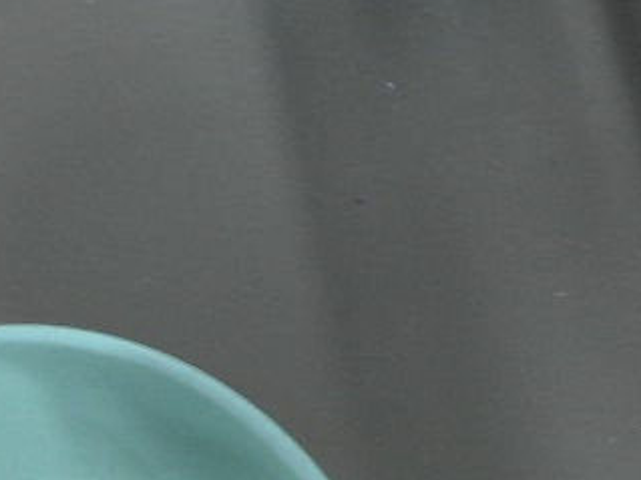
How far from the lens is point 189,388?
0.668ft

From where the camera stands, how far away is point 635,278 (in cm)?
31.8

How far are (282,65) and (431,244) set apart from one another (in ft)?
0.287

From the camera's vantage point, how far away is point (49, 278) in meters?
0.355

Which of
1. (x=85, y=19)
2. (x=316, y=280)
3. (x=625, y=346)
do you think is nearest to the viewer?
(x=625, y=346)

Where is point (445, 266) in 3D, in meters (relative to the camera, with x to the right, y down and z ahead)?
(0.044, 0.009, 0.330)

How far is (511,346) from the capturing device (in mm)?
323

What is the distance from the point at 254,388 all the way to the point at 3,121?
14.5 cm

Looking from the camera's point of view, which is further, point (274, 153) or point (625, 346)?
point (274, 153)

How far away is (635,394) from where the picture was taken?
0.314 metres

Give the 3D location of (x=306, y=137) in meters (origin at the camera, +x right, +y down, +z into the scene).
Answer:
(-0.005, -0.038, 0.343)

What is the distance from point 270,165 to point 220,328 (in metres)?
0.063

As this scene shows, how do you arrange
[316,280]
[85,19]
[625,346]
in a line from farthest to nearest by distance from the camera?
[85,19] > [316,280] > [625,346]

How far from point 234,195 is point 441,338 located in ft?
0.303

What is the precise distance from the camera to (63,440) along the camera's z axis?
0.705 ft

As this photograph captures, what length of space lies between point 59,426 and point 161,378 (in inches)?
1.17

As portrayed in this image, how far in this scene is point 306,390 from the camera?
13.16 inches

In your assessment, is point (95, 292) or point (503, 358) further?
point (95, 292)

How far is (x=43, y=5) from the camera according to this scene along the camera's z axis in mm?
367

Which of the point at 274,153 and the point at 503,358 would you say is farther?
the point at 274,153

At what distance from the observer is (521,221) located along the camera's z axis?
1.072 ft

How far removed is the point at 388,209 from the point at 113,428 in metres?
0.152

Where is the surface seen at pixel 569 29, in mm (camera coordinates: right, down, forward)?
(89, -75, 330)
